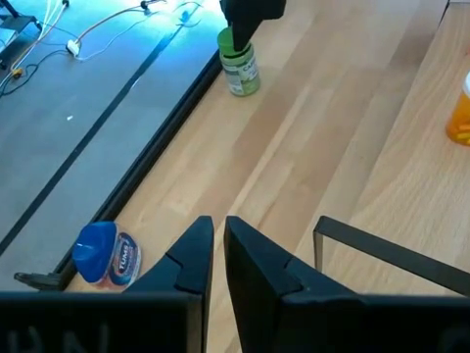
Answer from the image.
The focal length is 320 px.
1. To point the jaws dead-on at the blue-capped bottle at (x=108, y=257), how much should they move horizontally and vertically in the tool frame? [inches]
4 in left, 6 in down
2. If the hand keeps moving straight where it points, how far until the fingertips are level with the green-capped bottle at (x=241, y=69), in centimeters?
39 cm
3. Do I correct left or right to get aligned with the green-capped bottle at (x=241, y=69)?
right
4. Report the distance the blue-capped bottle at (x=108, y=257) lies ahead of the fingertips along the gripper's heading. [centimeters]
20 cm
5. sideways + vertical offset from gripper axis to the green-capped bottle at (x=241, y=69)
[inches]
3 in right, 2 in up
